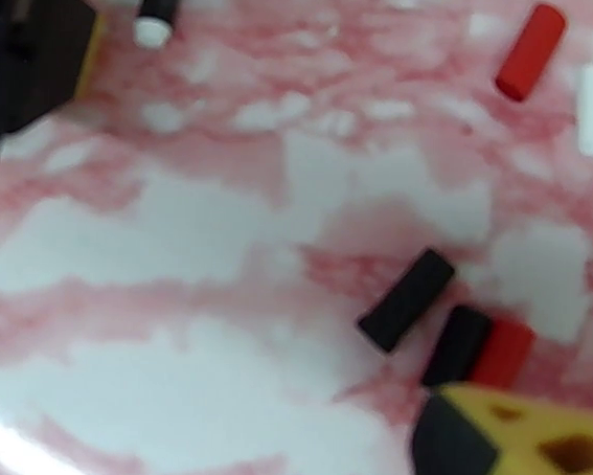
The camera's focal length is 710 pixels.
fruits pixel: fruits not found
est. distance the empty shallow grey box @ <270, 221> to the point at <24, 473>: not in the image
camera range to the table @ <113, 252>: 26.7 cm
